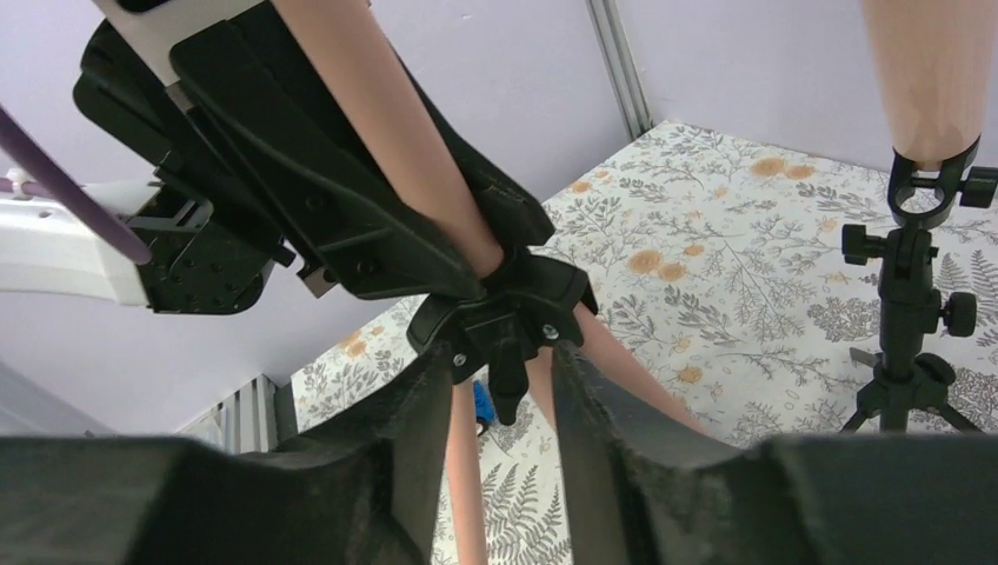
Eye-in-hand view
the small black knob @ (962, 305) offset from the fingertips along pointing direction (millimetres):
68
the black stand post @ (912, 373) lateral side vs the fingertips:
right
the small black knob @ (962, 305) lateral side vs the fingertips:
right
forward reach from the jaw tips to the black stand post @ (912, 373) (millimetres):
63
